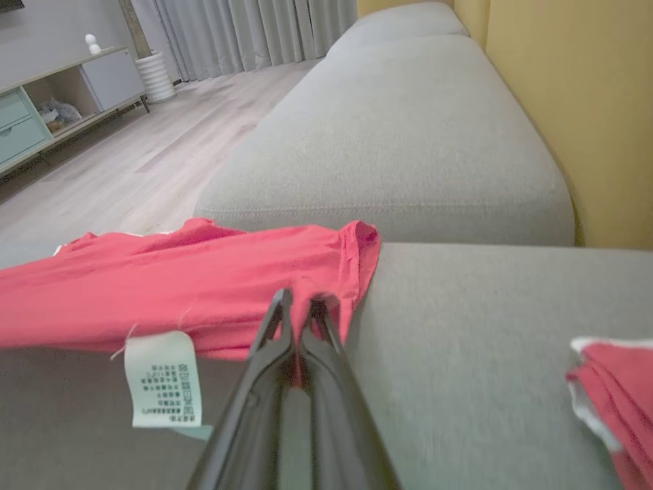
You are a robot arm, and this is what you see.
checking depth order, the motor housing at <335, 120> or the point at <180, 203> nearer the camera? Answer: Not in view.
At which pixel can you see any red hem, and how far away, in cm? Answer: <164, 292>, 19.7 cm
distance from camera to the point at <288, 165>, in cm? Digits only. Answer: 53.5
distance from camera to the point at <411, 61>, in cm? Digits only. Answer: 90.7
